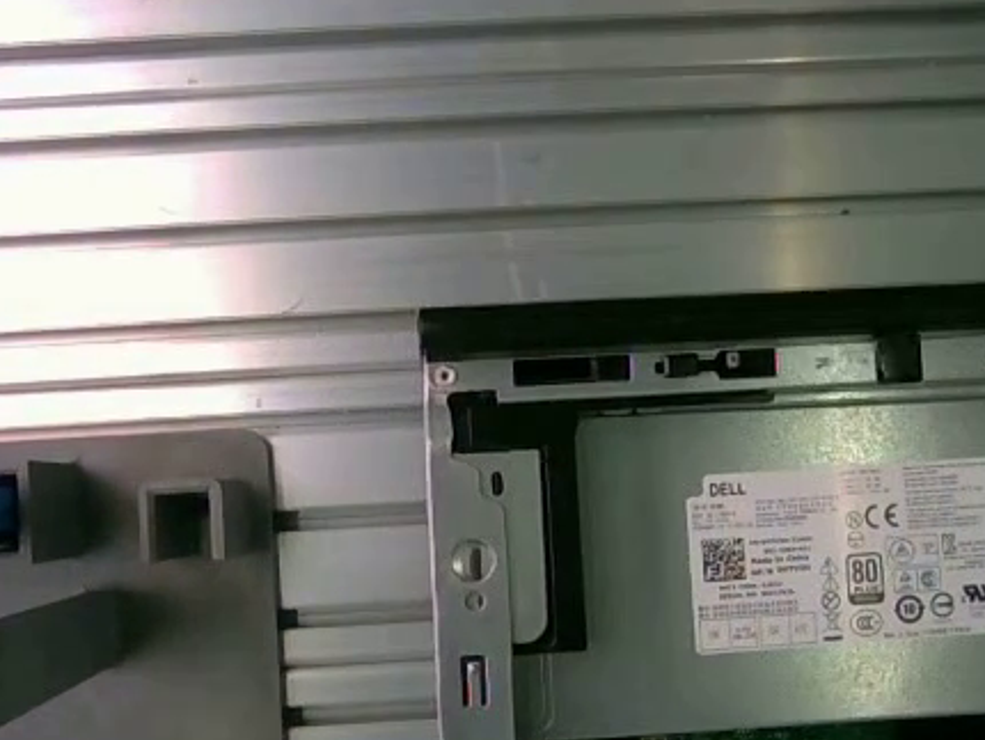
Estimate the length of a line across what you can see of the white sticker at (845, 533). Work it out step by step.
Actual size: about 4.2 cm
Edges: (841, 468), (854, 642)
Apparent size = sqrt((854 - 841)^2 + (642 - 468)^2) = 174 px
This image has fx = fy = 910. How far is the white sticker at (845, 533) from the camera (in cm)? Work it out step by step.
Depth = focal length * actual size / apparent size = 910 * 4.2 / 174 = 22.0 cm
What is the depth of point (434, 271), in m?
0.375
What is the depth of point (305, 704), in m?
0.367
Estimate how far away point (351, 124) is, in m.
0.376
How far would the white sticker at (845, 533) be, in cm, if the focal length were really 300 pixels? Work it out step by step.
Depth = focal length * actual size / apparent size = 300 * 4.2 / 174 = 7.2 cm
